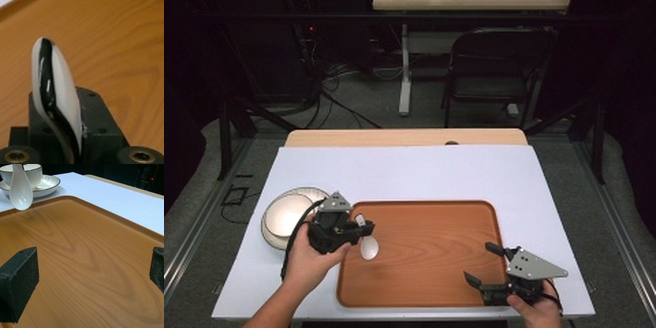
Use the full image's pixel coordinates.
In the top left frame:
- What's the distance to the white ceramic soup spoon @ x=57, y=93 from the camera position? A rough figure will do.
- Close to 81 millimeters.
- Which is closer to the camera if you compare the point at x=48, y=146 and the point at x=155, y=90?
- Going with the point at x=48, y=146.
- What's the depth to the point at x=45, y=125? A rough figure will do.
- Close to 88 millimeters.
